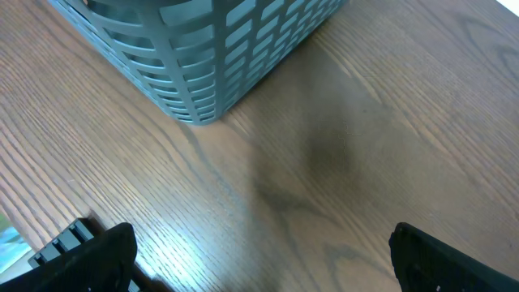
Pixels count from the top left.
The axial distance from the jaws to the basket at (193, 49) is 97 mm.
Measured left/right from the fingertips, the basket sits 41 mm to the left.
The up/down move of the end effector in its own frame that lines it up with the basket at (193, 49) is 55 mm up.
